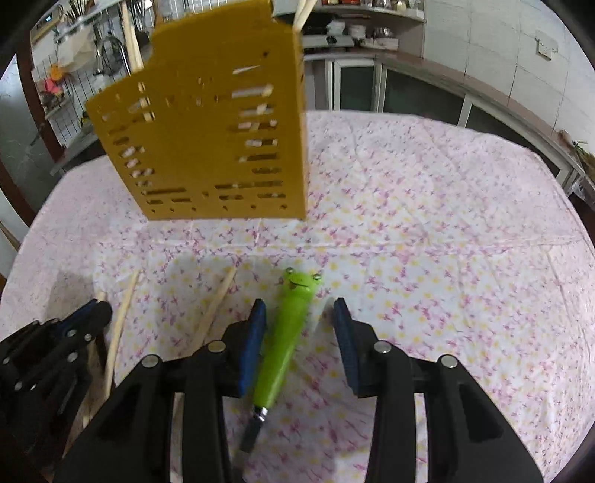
Along the camera's viewing axis, pixel x=152, y=299 is 5.3 inches out.
Along the camera's viewing axis, pixel x=386, y=95 is 39.0 inches out.
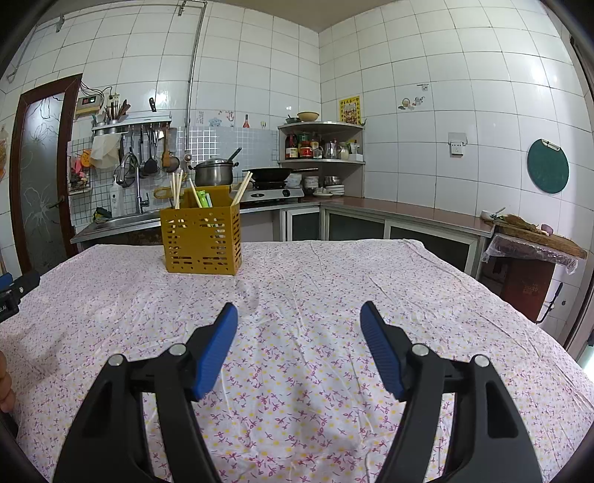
Along the camera's viewing axis, pixel x=234, y=342 is 9.4 inches out.
Along the camera's viewing axis, pixel x=390, y=110 is 60.2 inches out.
